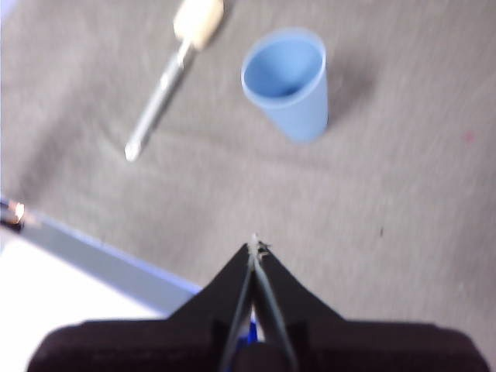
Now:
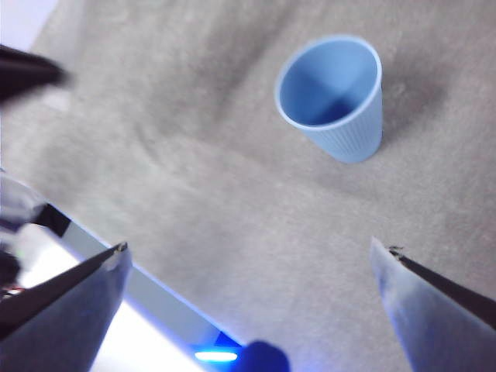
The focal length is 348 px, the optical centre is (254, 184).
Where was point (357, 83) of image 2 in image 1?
[307, 73]
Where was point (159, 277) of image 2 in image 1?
[135, 258]
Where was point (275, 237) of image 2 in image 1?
[244, 209]
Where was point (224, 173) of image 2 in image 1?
[193, 158]
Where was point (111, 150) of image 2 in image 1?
[77, 146]
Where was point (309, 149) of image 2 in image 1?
[268, 133]
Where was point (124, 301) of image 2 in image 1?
[100, 284]
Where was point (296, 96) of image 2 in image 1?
[258, 83]
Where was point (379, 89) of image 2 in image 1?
[324, 75]
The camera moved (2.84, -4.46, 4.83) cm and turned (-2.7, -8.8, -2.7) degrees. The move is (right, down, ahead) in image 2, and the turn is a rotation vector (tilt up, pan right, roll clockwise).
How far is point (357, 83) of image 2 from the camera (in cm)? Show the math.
Match in image 1: (307, 73)
Lens distortion: small
Without the rotation = (307, 73) rotated by (2.7, 8.8, 2.7) degrees = (371, 54)
Disparity in y = 54 − 83 = -29 px
Pixels from centre = 54 − 184 = -130 px
Depth = (focal length × move down − pixels from centre × move ahead) ÷ disparity = (348 × (-4.46) − (-130) × 4.83) ÷ (-29) = (-1552.08 − (-627.9)) ÷ (-29) = -924.18 ÷ (-29) = 31.9 cm
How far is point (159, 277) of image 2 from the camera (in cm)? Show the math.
Match in image 1: (135, 258)
Lens distortion: small
Without the rotation = (135, 258) rotated by (2.7, 8.8, 2.7) degrees = (190, 234)
Disparity in y = 234 − 277 = -43 px
Pixels from centre = 234 − 184 = 50 px
Depth = (focal length × move down − pixels from centre × move ahead) ÷ disparity = (348 × (-4.46) − 50 × 4.83) ÷ (-43) = (-1552.08 − 241.5) ÷ (-43) = -1793.58 ÷ (-43) = 41.7 cm
